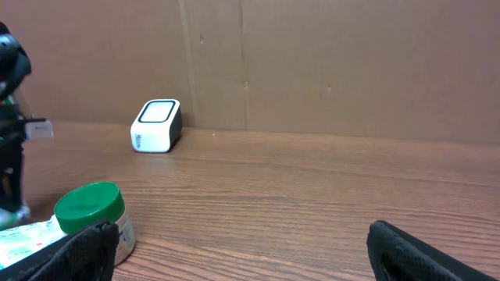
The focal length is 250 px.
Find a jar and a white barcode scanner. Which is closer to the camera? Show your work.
Jar: pixel (92, 203), depth: about 27.8 cm
White barcode scanner: pixel (157, 126), depth: about 54.9 cm
Compare the depths: 27.8 < 54.9
Closer: jar
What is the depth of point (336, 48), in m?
0.530
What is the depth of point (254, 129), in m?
0.657
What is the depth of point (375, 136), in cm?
58.8
